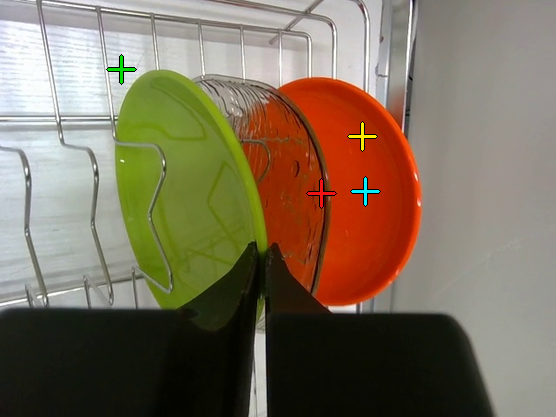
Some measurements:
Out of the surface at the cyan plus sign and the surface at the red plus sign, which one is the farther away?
the surface at the cyan plus sign
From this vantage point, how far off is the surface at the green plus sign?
0.229 m
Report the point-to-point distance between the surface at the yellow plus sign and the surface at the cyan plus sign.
0.032 m
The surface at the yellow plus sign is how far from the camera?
0.199 m
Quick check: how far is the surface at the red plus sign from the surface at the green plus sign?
0.171 m
